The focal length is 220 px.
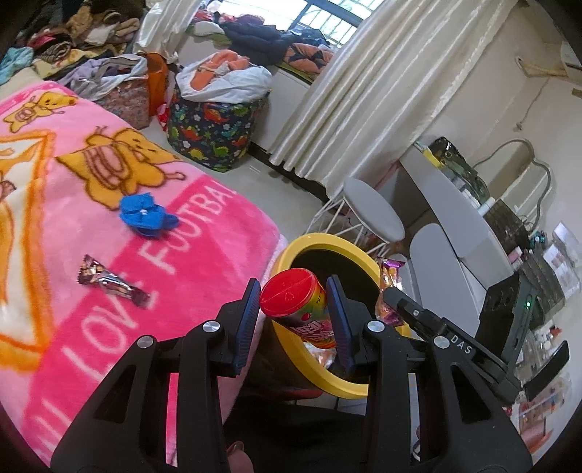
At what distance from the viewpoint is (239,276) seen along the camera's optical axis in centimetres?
27.2

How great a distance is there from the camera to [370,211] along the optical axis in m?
0.833

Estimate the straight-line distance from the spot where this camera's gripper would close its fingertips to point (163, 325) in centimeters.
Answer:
14.3

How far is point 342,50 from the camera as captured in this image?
2.885 feet

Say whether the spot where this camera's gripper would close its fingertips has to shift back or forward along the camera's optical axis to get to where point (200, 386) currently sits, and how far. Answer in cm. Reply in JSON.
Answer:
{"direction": "back", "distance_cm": 8.3}

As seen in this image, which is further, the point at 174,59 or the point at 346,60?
the point at 174,59

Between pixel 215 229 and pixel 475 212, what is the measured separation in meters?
0.756

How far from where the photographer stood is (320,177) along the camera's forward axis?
1436 millimetres

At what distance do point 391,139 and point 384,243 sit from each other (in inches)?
26.87

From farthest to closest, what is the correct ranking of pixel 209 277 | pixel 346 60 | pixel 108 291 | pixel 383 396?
pixel 346 60, pixel 209 277, pixel 108 291, pixel 383 396

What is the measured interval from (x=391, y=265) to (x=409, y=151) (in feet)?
4.201

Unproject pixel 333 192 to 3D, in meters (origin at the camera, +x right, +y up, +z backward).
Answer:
(0.275, 0.253, -1.425)

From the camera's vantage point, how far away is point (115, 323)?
147 mm

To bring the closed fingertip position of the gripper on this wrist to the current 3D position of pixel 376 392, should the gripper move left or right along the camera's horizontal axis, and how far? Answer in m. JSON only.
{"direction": "right", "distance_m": 0.024}

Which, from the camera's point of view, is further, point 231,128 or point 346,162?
point 346,162

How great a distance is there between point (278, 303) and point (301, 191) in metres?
1.480

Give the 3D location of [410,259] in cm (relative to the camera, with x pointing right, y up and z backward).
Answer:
(47.5, -10.9, -79.2)

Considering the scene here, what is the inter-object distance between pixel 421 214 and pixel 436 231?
808mm

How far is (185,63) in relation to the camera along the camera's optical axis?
1.153 metres

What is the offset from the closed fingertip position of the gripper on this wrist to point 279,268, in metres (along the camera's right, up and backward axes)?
(-0.013, -0.010, -0.142)

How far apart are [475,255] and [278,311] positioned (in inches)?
27.92

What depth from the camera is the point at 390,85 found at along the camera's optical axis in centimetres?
98.7

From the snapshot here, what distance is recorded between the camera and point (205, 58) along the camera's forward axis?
33.20 inches

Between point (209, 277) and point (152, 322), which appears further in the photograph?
point (209, 277)

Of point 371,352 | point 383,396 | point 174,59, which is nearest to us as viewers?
point 383,396

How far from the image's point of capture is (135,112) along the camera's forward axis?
3.077 feet

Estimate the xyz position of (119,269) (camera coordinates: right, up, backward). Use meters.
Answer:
(-0.181, -0.040, -0.183)
